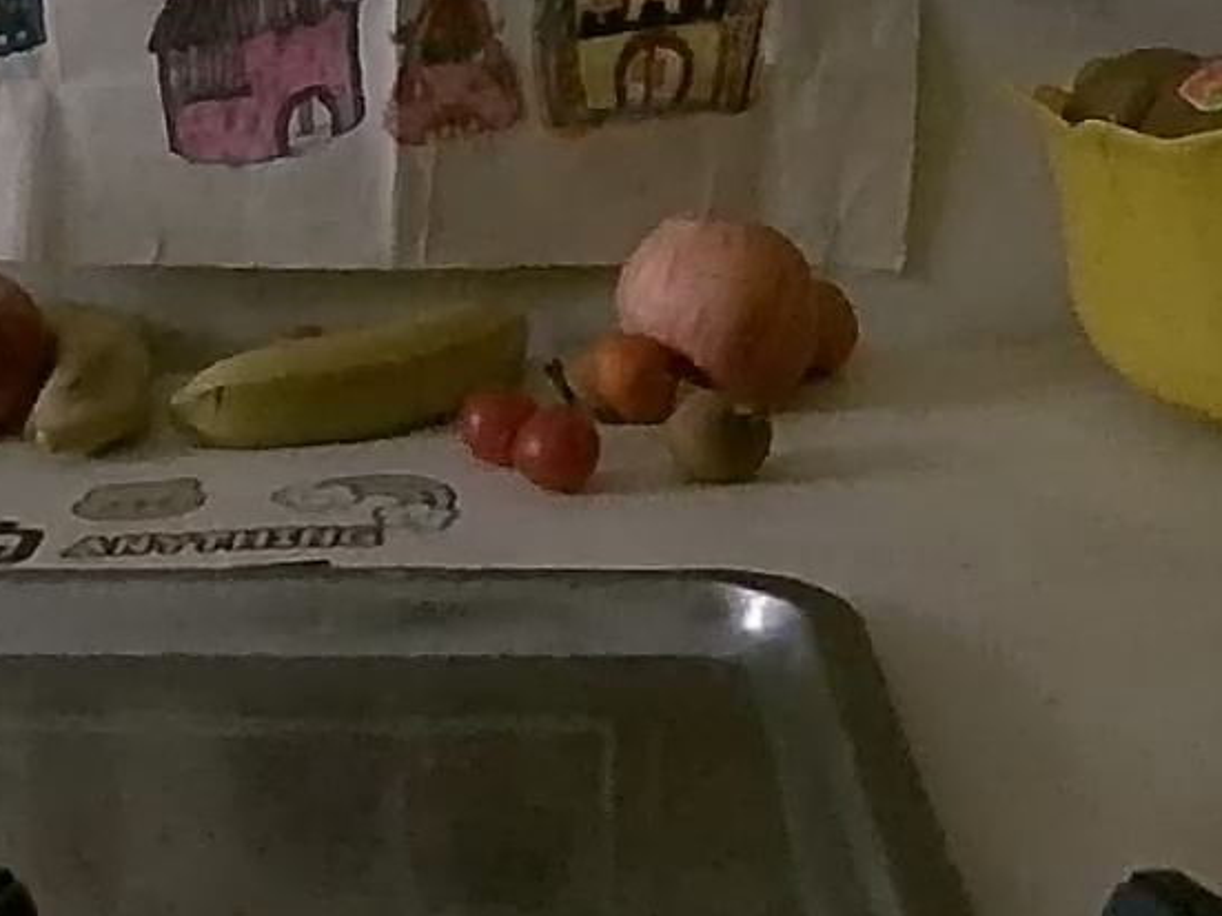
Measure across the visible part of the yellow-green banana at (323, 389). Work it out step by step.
Physical span ≈ 12.2 cm
Endpoints: (177, 423), (529, 343)
Span in the image = √((529 - 177)² + (423 - 343)²) = 361 px
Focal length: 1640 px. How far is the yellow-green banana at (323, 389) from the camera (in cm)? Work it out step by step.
Distance from the camera = focal length × physical span / span in the image = 1640 × 12.2 / 361 = 55.4 cm
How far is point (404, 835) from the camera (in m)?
0.31
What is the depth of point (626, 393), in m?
0.52
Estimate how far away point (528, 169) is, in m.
0.58
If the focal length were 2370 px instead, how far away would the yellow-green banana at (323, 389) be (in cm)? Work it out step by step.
Distance from the camera = focal length × physical span / span in the image = 2370 × 12.2 / 361 = 80.1 cm
